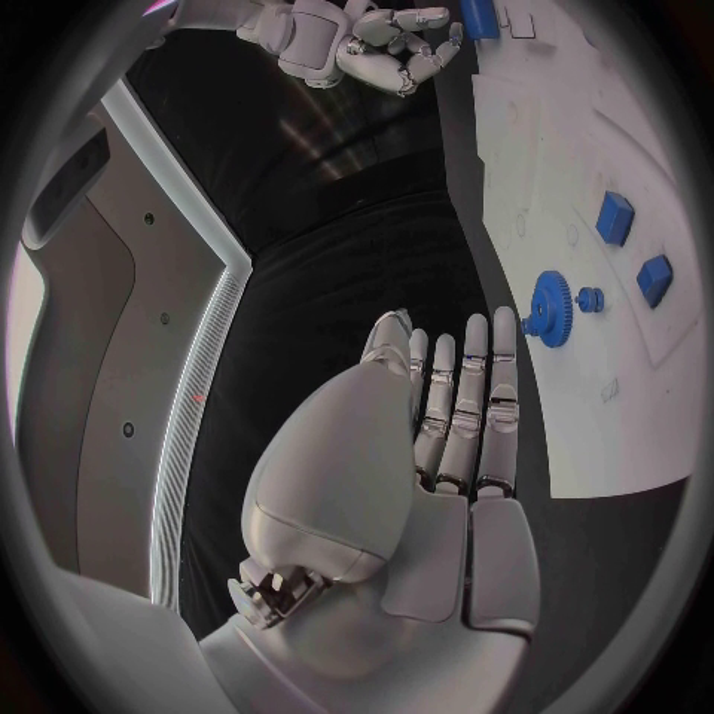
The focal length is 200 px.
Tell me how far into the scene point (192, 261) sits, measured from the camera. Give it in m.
about 0.999 m

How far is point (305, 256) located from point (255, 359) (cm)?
about 55.9 cm

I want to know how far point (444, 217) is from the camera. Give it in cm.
about 78.2 cm

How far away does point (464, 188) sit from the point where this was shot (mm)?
about 347 mm

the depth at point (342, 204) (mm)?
about 1076 mm

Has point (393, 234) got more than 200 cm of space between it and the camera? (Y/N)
N

